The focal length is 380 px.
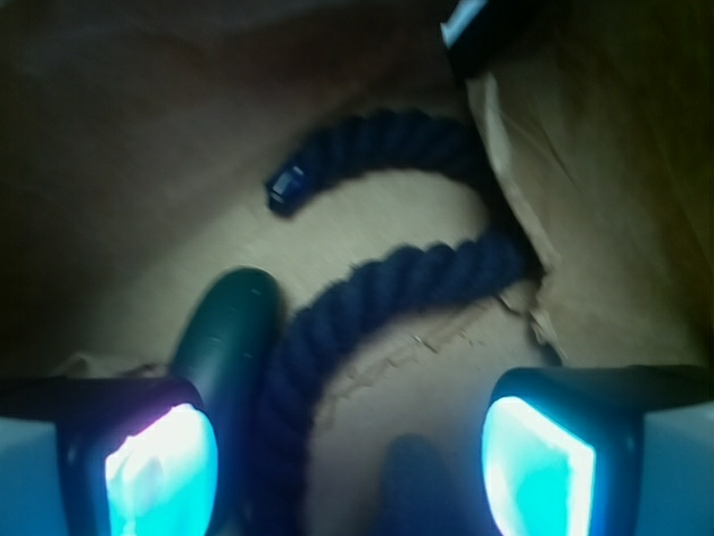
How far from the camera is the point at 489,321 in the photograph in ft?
0.399

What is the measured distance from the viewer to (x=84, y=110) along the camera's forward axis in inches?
3.31

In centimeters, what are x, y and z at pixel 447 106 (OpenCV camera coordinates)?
(3.3, -5.8, 13.6)

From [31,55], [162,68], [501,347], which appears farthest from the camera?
[501,347]

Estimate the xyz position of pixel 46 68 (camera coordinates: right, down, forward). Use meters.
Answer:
(-0.066, -0.043, 0.070)

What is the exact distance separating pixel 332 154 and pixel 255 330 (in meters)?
0.061

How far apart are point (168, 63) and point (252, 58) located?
24 mm

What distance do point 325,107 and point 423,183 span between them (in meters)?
0.043

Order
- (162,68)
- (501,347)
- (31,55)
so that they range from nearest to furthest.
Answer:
1. (31,55)
2. (162,68)
3. (501,347)

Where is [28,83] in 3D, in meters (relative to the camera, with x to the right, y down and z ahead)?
(-0.069, -0.039, 0.069)

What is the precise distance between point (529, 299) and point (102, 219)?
0.429ft

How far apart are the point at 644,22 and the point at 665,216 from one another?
0.189 feet

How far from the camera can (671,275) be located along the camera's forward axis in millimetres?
121

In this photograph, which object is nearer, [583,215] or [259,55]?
[259,55]

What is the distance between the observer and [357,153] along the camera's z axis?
0.122m

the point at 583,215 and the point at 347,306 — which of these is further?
the point at 583,215

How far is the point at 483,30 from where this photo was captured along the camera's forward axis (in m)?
0.124

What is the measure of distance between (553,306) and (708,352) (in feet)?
0.179

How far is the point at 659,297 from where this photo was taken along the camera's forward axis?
12.3 cm

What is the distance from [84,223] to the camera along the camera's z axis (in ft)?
0.329

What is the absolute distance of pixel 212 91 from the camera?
0.340 ft

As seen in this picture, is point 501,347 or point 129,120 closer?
point 129,120

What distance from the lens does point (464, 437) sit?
11.2 cm
